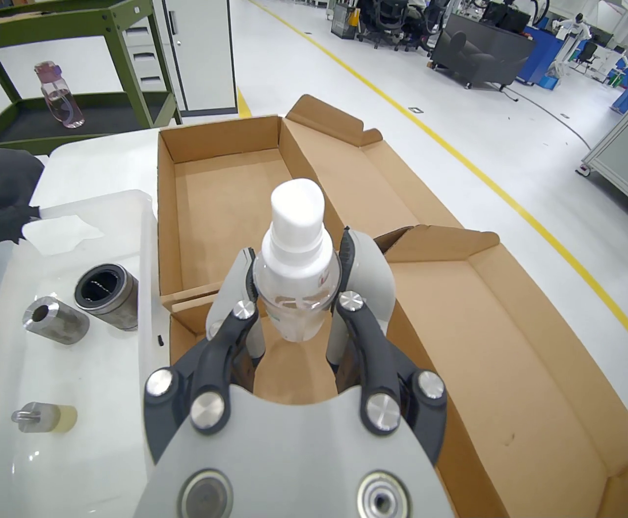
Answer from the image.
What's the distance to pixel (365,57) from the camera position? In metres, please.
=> Roughly 2.964 metres from the viewpoint.
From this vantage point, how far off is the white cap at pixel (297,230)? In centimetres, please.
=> The depth is 7.4 centimetres.
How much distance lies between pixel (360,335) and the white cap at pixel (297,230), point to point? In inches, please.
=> The distance is about 1.6 inches.
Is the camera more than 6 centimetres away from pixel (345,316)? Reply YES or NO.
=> YES
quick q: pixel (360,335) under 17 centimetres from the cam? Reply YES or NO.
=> YES
